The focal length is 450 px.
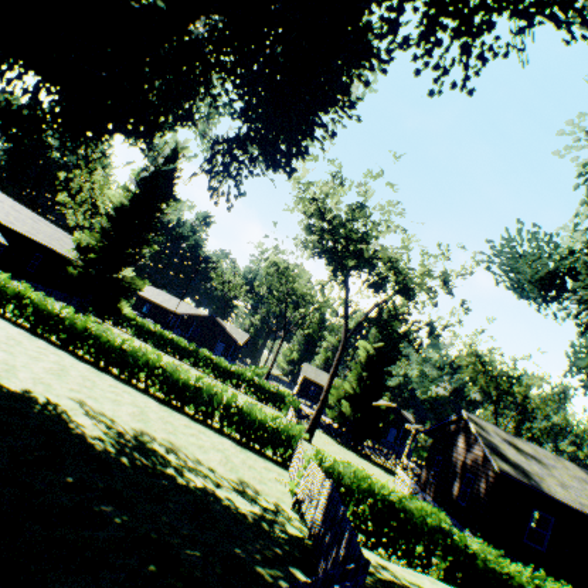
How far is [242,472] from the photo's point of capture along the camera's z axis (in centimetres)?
1827

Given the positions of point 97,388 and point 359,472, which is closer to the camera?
point 359,472

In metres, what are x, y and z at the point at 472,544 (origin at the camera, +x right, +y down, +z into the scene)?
(5.93, 8.36, 16.84)

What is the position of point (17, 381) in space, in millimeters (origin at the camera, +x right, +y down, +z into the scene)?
(-9217, 2836, 14794)

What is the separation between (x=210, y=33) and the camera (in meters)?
17.5

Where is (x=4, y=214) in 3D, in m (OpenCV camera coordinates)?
(-21.61, -5.99, 31.85)

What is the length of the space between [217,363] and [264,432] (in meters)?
26.3

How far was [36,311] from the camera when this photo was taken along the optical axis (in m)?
24.4

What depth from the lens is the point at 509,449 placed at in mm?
26411

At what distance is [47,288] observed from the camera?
134ft

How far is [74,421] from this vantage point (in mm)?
13973

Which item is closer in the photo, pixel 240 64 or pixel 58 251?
pixel 240 64

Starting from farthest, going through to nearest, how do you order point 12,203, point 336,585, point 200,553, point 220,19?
point 12,203 → point 220,19 → point 200,553 → point 336,585

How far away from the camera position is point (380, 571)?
37.7 feet

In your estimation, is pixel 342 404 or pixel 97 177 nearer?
pixel 342 404

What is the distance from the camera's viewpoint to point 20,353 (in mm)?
18396

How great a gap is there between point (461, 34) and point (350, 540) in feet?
35.4

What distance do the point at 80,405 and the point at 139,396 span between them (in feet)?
20.9

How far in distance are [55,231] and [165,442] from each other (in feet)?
116

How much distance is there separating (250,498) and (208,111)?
60.2 ft

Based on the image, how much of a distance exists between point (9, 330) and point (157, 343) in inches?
1120

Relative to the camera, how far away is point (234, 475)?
17.3 metres

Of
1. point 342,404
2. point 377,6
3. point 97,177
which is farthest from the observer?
point 97,177
